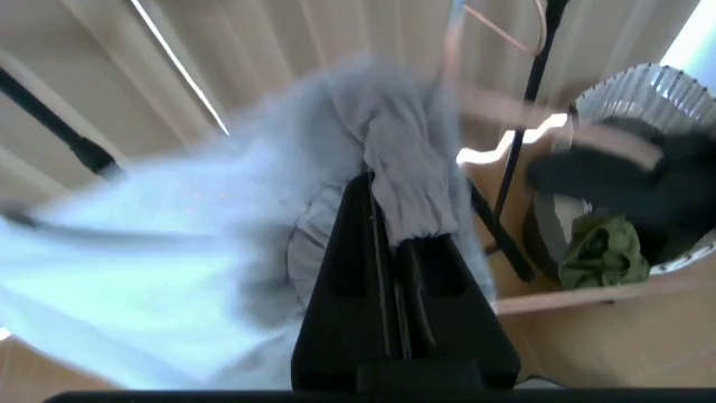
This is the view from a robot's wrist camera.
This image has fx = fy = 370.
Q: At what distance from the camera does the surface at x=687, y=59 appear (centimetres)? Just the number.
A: 115.4
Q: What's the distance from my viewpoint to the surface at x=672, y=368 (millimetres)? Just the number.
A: 919
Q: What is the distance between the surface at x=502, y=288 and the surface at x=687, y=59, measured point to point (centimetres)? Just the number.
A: 94.1
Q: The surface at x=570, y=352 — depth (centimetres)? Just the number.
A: 98.4
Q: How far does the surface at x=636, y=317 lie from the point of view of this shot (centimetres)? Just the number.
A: 99.2
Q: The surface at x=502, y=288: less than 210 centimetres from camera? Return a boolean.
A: True
